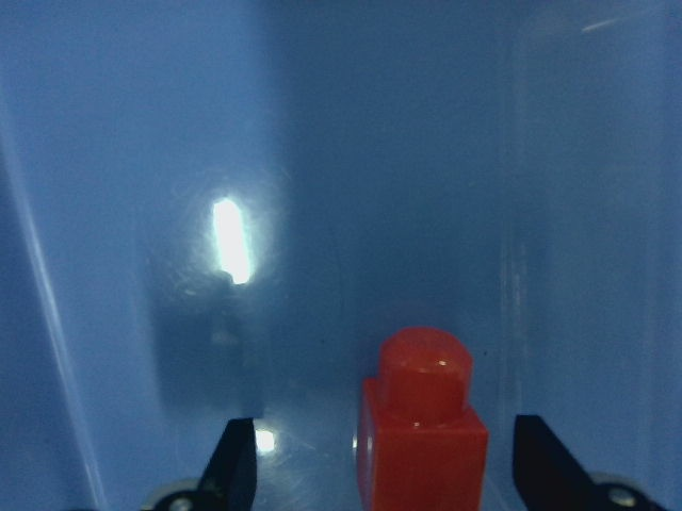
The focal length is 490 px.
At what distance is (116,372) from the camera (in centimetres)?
15.4

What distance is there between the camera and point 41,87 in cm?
13.4

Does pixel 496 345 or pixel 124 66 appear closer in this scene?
pixel 124 66

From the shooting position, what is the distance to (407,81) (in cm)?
14.3

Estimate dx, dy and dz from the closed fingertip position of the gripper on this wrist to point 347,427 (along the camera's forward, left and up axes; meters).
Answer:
(0.006, 0.011, 0.000)

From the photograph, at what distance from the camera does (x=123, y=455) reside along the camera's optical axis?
160mm

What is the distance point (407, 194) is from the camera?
0.15m

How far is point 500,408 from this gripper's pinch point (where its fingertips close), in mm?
43

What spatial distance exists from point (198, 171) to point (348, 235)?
0.157 feet

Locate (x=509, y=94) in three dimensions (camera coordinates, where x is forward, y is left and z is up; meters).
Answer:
(0.147, -0.049, 0.049)

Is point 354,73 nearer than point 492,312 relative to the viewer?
Yes

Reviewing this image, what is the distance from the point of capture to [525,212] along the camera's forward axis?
155 millimetres

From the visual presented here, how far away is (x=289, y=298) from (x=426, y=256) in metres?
0.04

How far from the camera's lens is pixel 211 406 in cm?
15.9

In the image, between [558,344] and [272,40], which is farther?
[558,344]

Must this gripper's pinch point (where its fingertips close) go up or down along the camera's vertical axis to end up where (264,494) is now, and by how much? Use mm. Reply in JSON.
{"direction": "down", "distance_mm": 24}

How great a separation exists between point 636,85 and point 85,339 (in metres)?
0.18

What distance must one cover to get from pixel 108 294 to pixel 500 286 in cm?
12.2

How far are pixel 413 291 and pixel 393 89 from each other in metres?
0.06

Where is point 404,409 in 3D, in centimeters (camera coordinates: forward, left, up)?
(13.8, -1.7, -4.2)

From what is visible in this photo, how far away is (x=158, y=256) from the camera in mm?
147

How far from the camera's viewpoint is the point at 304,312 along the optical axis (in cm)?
15.6

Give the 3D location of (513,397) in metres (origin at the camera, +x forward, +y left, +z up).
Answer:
(0.170, -0.058, -0.048)

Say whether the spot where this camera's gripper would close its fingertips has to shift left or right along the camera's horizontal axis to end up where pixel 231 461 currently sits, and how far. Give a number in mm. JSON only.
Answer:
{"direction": "left", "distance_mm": 41}
